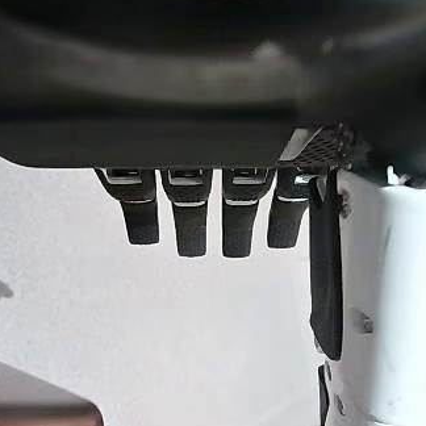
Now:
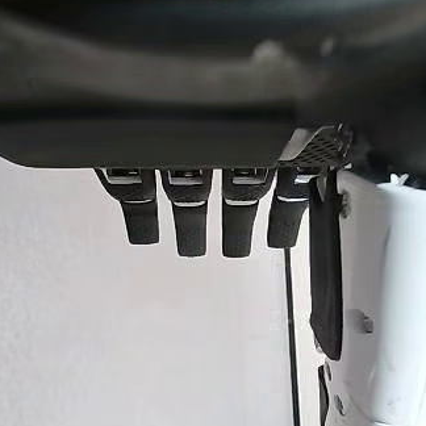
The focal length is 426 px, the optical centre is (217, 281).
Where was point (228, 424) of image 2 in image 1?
[284, 341]
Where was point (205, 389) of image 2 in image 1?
[258, 309]
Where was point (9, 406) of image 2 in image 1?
[75, 335]
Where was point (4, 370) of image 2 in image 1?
[64, 301]
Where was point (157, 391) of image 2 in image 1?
[211, 313]
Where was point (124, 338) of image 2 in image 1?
[171, 264]
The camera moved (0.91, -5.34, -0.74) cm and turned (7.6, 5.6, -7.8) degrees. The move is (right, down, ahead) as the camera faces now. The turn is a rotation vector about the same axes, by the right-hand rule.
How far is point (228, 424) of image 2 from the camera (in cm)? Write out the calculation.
In image 1: (284, 341)
Lens distortion: small
Without the rotation = (284, 341) rotated by (-7.6, -5.6, 7.8) degrees = (230, 405)
Shift in y = 405 - 424 = -19 px
Pixels from centre = 405 - 281 = 124 px
Depth = (focal length * move down - pixels from centre * move ahead) / shift = (426 * (-5.34) - 124 * (-0.74)) / (-19) = (-2274.84 - (-91.76)) / (-19) = -2183.08 / (-19) = 114.9 cm
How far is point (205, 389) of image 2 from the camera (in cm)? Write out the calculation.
In image 1: (258, 309)
Lens distortion: small
Without the rotation = (258, 309) rotated by (-7.6, -5.6, 7.8) degrees = (209, 369)
Shift in y = 369 - 389 = -20 px
Pixels from centre = 369 - 281 = 88 px
Depth = (focal length * move down - pixels from centre * move ahead) / shift = (426 * (-5.34) - 88 * (-0.74)) / (-20) = (-2274.84 - (-65.12)) / (-20) = -2209.72 / (-20) = 110.5 cm
